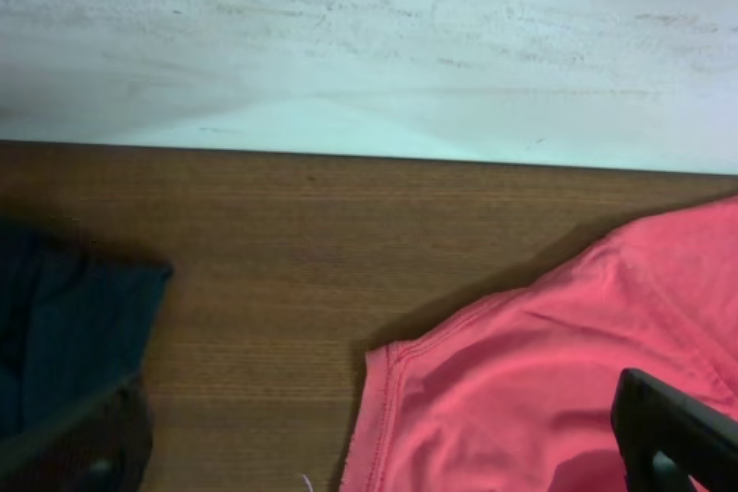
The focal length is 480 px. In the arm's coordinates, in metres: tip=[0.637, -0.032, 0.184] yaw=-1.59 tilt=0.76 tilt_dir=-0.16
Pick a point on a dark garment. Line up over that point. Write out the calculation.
Dark garment: at (50, 307)
Spot straight below the gripper: (336, 381)
Offset right in the image ≈ -0.136 m
Offset up in the image ≈ 0.031 m
Image right, in the arm's axes = (cos(yaw), sin(yaw)) = (cos(-1.59), sin(-1.59)) = (-0.019, -1.000)
Image up, in the arm's axes = (-sin(yaw), cos(yaw)) = (1.000, -0.019)
Move = offset right × image right + offset up × image up = -0.136 × (-0.019, -1.000) + 0.031 × (1.000, -0.019) = (0.034, 0.135) m
Goal = tip + move = (0.637, -0.032) + (0.034, 0.135) = (0.671, 0.103) m
Length of the move = √(0.034² + 0.135²) = 0.139 m
Already lined up (within 0.02 m)? 0.139 ≥ 0.02, so no
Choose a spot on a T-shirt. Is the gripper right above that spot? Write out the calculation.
T-shirt: at (702, 300)
Spot straight below the gripper: (336, 381)
Offset right in the image ≈ 0.239 m
Offset up in the image ≈ 0.054 m
Image right, in the arm's axes = (cos(yaw), sin(yaw)) = (cos(-1.59), sin(-1.59)) = (-0.019, -1.000)
Image up, in the arm's axes = (-sin(yaw), cos(yaw)) = (1.000, -0.019)
Move = offset right × image right + offset up × image up = 0.239 × (-0.019, -1.000) + 0.054 × (1.000, -0.019) = (0.049, -0.240) m
Goal = tip + move = (0.637, -0.032) + (0.049, -0.240) = (0.686, -0.272) m
Length of the move = √(0.049² + (-0.240)²) = 0.245 m
Lined up (within 0.02 m)? 0.245 ≥ 0.02, so no
